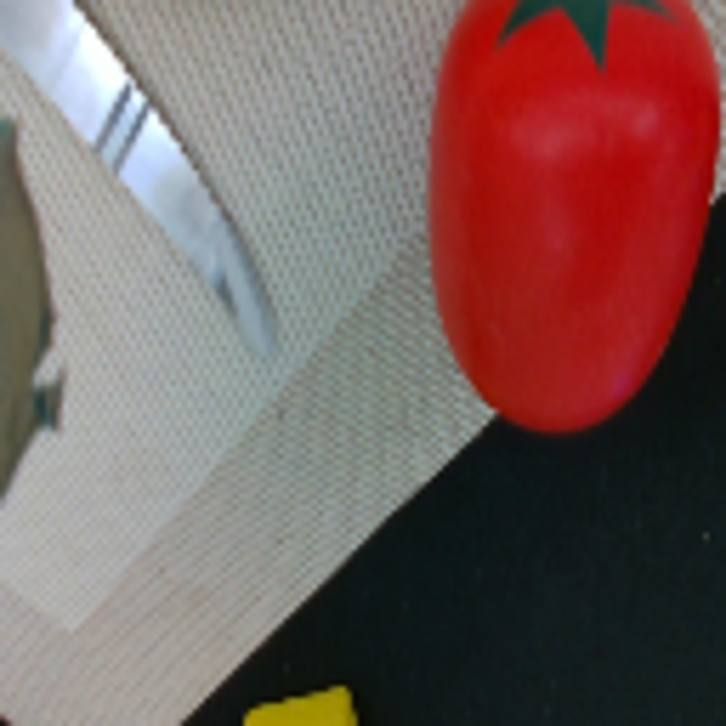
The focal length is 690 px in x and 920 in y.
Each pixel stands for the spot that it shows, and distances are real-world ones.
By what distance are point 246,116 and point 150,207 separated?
24mm

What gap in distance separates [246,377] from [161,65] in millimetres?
54

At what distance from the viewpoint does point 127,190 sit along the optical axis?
0.457 feet

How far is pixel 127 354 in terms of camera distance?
155 millimetres

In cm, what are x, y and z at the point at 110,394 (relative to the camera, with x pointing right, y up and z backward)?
(-5.8, -0.4, -15.9)

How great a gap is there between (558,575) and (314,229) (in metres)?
0.10

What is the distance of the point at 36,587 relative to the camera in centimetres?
18.2

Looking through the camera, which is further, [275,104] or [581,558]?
[581,558]

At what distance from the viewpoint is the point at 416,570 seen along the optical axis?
0.18m

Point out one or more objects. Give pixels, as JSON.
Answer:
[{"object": "tomato", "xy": [570, 212]}]

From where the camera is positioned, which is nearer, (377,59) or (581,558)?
(377,59)

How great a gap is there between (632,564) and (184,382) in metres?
0.12

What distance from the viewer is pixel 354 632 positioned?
0.625ft

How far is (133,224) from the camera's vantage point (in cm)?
14.2

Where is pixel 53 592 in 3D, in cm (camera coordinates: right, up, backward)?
(-8.1, -4.4, -18.3)

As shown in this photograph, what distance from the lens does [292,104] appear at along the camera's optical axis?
134 millimetres

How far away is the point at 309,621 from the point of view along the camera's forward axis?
0.619ft
